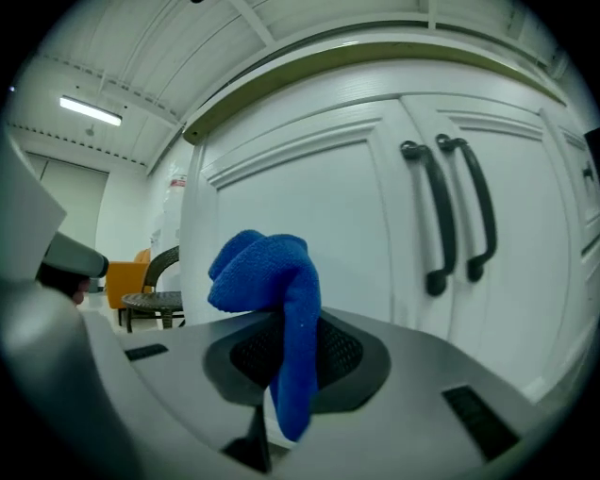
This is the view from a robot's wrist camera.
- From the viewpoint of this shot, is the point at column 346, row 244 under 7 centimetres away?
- no
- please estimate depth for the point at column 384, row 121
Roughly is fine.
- roughly 10 centimetres
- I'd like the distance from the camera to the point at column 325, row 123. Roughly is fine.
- roughly 12 centimetres
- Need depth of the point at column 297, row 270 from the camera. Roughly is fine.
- roughly 9 centimetres
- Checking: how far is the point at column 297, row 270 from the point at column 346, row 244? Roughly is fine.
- roughly 5 centimetres
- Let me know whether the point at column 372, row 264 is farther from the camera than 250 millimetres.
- no
